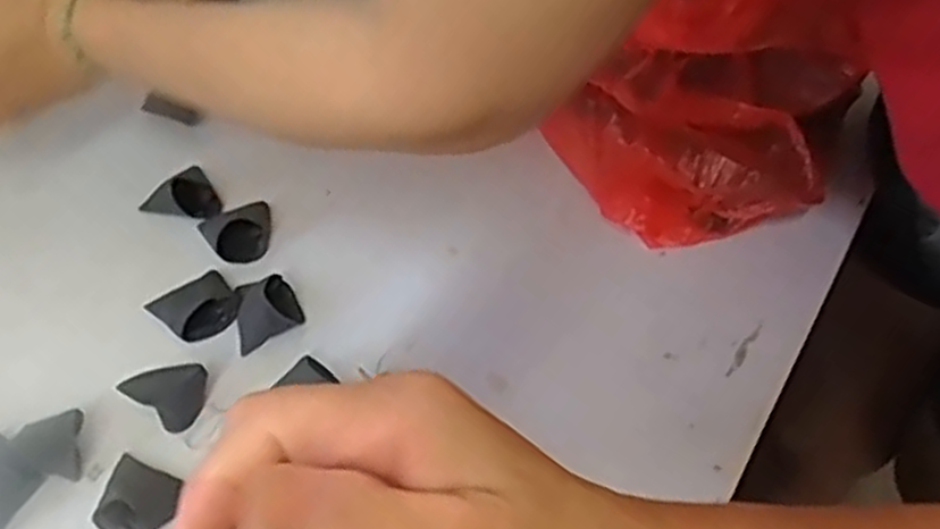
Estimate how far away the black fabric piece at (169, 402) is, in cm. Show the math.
Edges: (116, 389), (205, 389)
Physical size ~ 4.5 cm
Apparent size = 205 - 116 = 89 px
Focal length ~ 860 px
Depth = focal length * physical size / apparent size = 860 * 4.5 / 89 = 43.5 cm
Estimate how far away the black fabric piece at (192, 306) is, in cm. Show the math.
Edges: (144, 307), (241, 296)
Physical size ~ 5.3 cm
Apparent size = sqrt((241 - 144)**2 + (307 - 296)**2) = 98 px
Depth = focal length * physical size / apparent size = 860 * 5.3 / 98 = 46.5 cm
